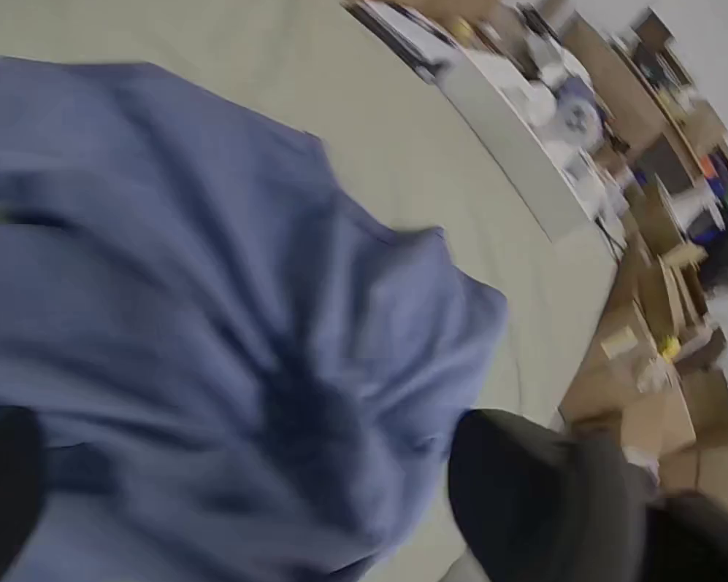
Q: What's the camera's distance to the surface at (116,556) in cm? No need to be exact. Leave out the unit.
A: 13
Q: Could you work out the distance between the surface at (428,355) and the surface at (281,77) in cm? No need to be exact. Leave out the unit.
A: 27
Q: the camera and the surface at (227,321) more than 30 cm apart? Return a boolean.
A: false
Q: What's the camera depth reading for the surface at (572,65) in cm? No need to be exact. Leave out the unit.
A: 81
